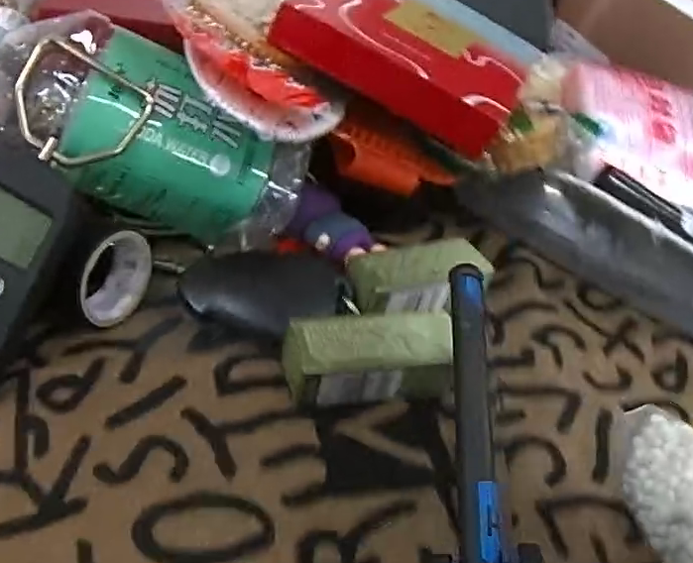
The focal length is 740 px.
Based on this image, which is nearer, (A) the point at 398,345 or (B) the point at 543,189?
(A) the point at 398,345

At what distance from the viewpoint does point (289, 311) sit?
27.1 cm

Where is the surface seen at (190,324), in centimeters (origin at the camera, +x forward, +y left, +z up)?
(27.5, 5.9, -1.5)

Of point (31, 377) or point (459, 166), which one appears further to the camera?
point (459, 166)

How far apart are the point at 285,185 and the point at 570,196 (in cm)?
13.2

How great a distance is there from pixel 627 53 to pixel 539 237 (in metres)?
0.19

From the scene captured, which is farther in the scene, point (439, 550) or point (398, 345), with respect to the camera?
point (398, 345)

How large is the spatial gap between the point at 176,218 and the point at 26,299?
0.07m

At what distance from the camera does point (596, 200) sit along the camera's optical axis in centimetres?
31.2

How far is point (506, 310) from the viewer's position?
315 millimetres

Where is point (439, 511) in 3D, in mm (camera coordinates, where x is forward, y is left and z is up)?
(223, -28, -72)

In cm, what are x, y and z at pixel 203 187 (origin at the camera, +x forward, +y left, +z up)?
(26.9, 5.3, 3.5)

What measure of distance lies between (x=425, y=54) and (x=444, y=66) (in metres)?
0.01

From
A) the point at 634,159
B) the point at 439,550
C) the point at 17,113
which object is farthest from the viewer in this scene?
the point at 634,159

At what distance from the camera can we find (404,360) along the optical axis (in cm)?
25.2

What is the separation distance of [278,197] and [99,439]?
11.3 cm

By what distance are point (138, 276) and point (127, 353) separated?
33mm

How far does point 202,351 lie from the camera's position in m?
0.27

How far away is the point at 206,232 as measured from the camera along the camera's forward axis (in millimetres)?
284

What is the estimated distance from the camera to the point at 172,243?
0.31 meters

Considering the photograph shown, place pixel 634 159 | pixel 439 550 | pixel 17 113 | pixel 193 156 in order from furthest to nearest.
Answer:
1. pixel 634 159
2. pixel 193 156
3. pixel 17 113
4. pixel 439 550

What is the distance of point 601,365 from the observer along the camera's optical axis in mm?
302

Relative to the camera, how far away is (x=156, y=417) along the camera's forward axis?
235 mm
